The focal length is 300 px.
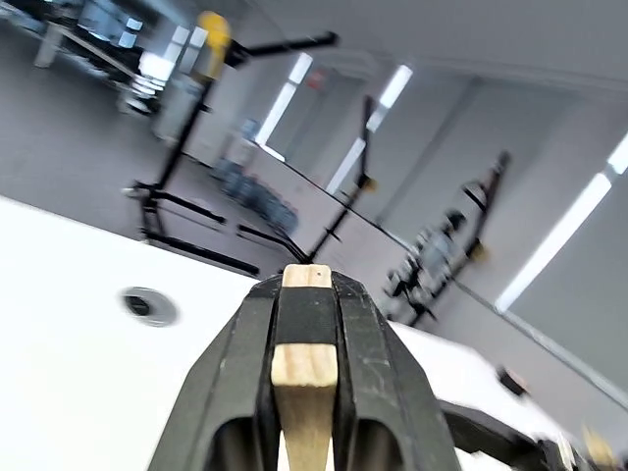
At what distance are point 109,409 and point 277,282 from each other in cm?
19.4

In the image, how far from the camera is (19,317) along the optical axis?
213 mm

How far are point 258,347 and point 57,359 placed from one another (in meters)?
0.224

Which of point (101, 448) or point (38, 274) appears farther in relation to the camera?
point (38, 274)

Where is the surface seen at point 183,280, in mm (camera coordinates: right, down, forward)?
(-168, 30, 382)

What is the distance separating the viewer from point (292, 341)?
0.212 feet

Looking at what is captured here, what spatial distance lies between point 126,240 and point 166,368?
8.17 inches

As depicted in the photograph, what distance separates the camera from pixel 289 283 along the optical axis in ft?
0.263

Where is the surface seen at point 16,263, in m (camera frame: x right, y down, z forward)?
(-0.253, 0.005, 0.250)

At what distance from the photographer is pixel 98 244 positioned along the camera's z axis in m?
0.342

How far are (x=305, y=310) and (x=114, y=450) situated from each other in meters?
0.191

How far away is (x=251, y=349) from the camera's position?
6.2 cm

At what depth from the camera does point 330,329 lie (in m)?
0.067

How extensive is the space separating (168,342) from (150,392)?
2.28 inches

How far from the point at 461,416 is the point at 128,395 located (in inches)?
8.74

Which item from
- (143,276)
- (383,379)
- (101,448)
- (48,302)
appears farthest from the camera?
(143,276)

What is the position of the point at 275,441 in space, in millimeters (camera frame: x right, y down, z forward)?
(-8, 39, 62)

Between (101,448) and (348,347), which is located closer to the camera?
(348,347)

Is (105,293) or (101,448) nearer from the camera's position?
(101,448)

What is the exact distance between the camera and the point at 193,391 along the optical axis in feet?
0.181

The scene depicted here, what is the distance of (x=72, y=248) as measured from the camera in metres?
0.310

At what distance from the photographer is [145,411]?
0.695ft

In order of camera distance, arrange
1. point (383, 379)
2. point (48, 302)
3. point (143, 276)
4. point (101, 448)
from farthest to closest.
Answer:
point (143, 276), point (48, 302), point (101, 448), point (383, 379)
